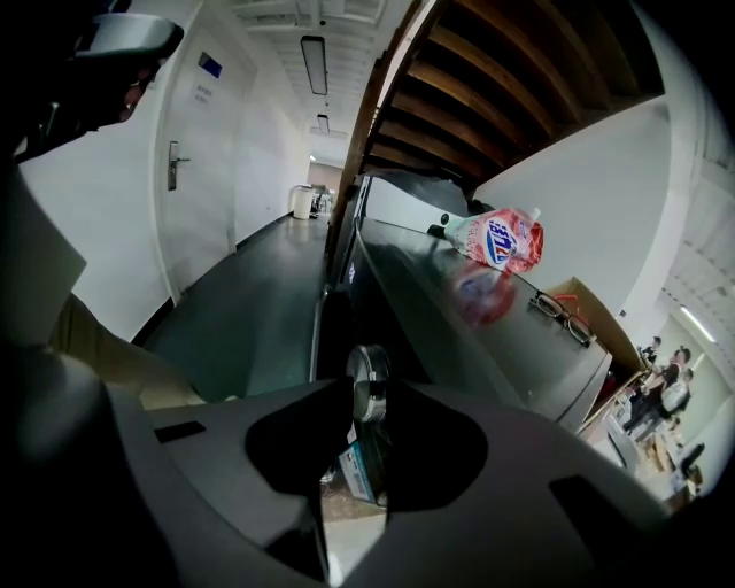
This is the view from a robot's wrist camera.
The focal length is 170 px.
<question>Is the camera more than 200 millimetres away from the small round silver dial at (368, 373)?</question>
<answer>nope</answer>
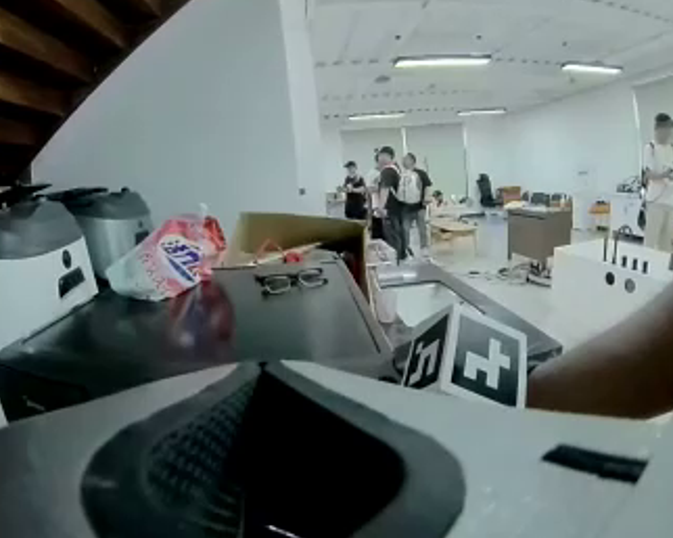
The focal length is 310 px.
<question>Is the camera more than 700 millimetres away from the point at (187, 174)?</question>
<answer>yep</answer>
